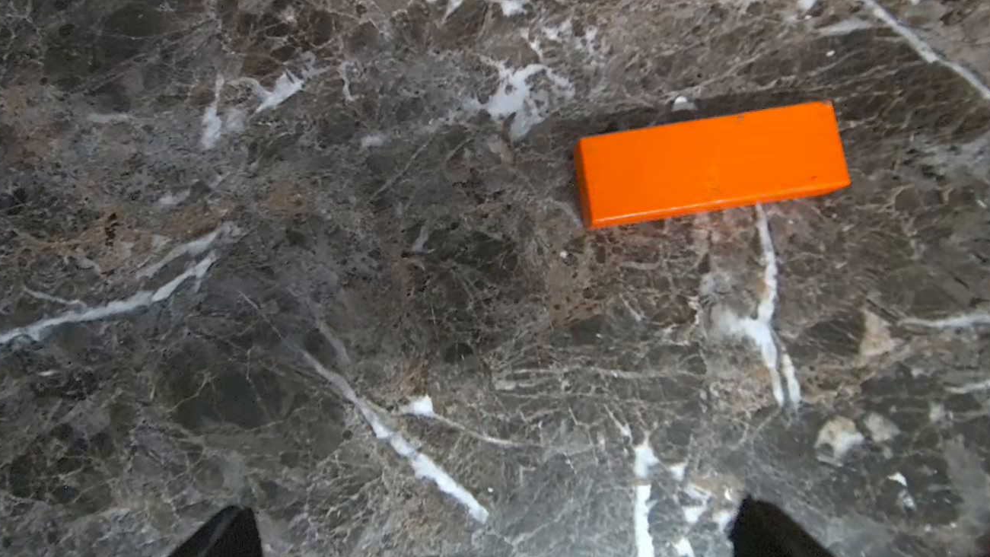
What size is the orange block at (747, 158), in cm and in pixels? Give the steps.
Physical size ≈ 9.0 cm
Endpoints: (579, 184), (841, 145)
Size in the image = √((841 − 579)² + (184 − 145)²) = 265 px
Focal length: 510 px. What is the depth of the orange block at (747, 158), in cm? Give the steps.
Distance from the camera = focal length × physical size ÷ size in the image = 510 × 9.0 ÷ 265 = 17.3 cm
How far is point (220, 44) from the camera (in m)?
0.203
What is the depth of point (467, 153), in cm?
19.3
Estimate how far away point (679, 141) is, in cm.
17.7
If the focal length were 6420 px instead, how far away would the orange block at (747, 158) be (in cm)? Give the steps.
Distance from the camera = focal length × physical size ÷ size in the image = 6420 × 9.0 ÷ 265 = 218.0 cm
